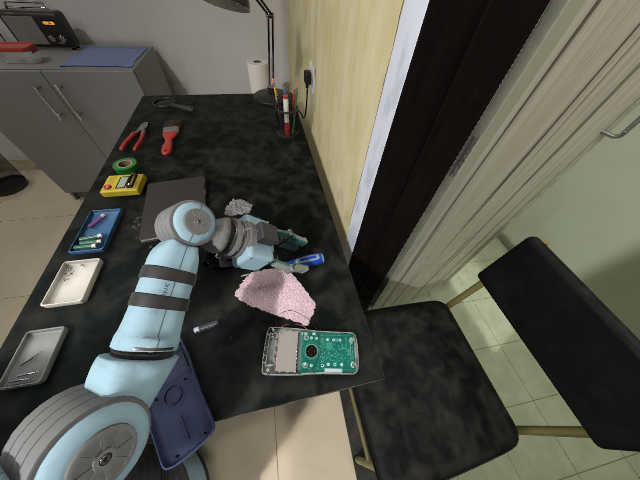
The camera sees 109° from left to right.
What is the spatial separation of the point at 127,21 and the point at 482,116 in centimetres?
195.5

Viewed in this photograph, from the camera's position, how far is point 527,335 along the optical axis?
23.19 inches

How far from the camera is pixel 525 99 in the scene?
0.36 m

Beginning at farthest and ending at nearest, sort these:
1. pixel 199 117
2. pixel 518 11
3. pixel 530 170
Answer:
pixel 199 117
pixel 530 170
pixel 518 11

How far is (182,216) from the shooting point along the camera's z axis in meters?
0.29

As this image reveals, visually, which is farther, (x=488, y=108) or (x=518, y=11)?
(x=488, y=108)

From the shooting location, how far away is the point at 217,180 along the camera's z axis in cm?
69.9

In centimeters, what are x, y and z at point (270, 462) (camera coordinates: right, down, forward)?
(-19.5, 87.8, 91.1)

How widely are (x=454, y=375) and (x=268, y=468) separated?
0.80 metres

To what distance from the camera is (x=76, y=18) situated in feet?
4.17

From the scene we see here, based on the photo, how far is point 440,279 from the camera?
4.175 ft

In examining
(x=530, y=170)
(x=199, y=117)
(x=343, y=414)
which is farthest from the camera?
(x=343, y=414)

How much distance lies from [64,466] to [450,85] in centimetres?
54.7

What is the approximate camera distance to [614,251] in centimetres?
110.8

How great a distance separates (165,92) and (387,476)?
2.16 metres

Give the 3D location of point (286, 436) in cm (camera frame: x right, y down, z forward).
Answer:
(-13.9, 81.8, 96.1)

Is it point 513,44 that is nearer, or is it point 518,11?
point 518,11

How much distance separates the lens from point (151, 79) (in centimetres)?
134.3

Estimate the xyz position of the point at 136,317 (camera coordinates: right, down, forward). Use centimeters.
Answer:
(-20.2, 8.5, 25.4)

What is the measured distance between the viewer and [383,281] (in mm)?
829

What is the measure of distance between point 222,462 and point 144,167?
1.12 m

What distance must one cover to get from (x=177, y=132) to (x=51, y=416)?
86.7 centimetres

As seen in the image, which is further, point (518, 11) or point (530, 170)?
point (530, 170)
